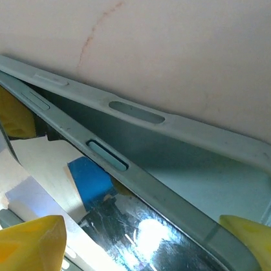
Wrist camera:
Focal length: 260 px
**Tell me whether the pale blue-grey phone case @ (191,176) sits left of the fingers. Return a boolean.**
false

**In the gripper's frame of reference, is the pale blue-grey phone case @ (191,176) up or down from the jaws' axis, and how much?**
2.0 centimetres up

**How far must the jaws travel forward to reach the level of the pale blue-grey phone case @ (191,176)?**
0.5 centimetres

